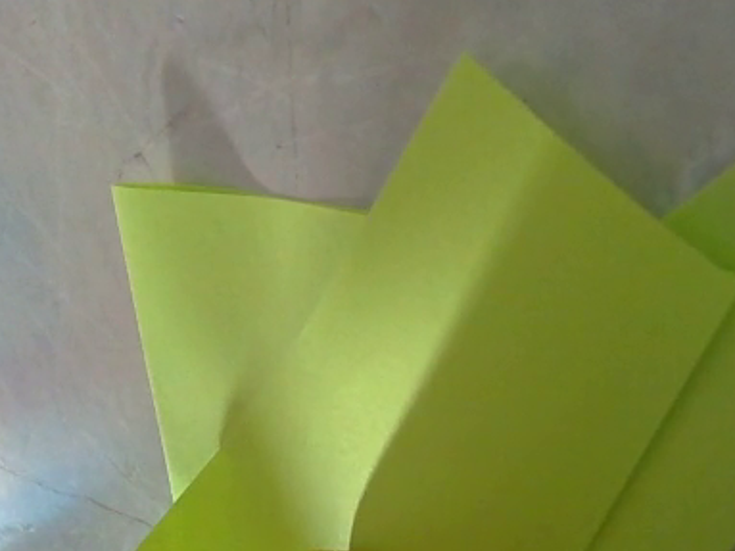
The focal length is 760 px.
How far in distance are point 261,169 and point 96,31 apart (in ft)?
0.096

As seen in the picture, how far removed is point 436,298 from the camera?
0.223ft

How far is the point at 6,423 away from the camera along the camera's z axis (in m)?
0.143

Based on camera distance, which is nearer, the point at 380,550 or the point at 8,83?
the point at 380,550

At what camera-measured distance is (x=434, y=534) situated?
3.01 inches

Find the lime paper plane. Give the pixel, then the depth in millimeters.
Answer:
(530, 348), 64 millimeters

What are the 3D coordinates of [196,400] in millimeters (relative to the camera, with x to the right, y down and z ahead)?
(-22, 16, 97)

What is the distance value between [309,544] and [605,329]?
4.8 centimetres

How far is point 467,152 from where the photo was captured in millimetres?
62

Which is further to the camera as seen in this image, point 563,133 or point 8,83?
point 8,83

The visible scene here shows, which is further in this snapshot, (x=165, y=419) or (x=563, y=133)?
(x=165, y=419)

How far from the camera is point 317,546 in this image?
0.089 m

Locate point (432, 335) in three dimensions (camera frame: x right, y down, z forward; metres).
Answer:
(0.006, 0.005, 0.069)

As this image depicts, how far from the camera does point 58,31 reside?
0.093m

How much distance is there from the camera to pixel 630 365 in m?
0.060

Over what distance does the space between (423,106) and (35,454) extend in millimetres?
112

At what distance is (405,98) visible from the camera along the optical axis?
0.066 meters
